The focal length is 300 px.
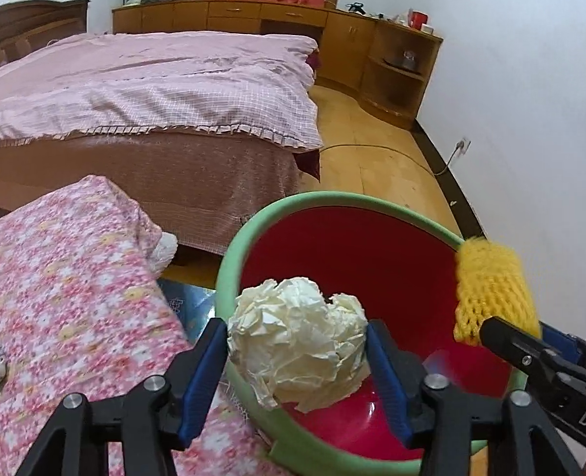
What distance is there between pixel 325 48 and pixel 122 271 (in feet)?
9.324

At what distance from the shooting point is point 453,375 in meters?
0.242

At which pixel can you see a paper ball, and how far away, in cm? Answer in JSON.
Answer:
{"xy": [295, 340], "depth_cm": 10.2}

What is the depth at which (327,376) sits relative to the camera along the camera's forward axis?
0.333ft

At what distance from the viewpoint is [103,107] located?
618 mm

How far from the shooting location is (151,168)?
0.634 metres

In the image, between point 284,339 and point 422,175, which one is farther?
point 422,175

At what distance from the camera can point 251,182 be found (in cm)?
65.8

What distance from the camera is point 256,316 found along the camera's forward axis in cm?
10.6

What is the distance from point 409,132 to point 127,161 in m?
2.069

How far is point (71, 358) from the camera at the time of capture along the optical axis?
0.142m

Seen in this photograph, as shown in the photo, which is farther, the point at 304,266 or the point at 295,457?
the point at 304,266

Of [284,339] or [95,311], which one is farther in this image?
[95,311]

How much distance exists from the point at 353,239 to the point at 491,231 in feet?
3.566

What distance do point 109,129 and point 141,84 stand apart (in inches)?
6.75

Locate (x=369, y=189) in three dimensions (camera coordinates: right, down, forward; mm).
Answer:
(366, -233, 1396)

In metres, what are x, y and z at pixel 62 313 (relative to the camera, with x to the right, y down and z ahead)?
(-0.165, 0.052, 0.162)

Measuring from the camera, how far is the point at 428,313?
0.996 ft
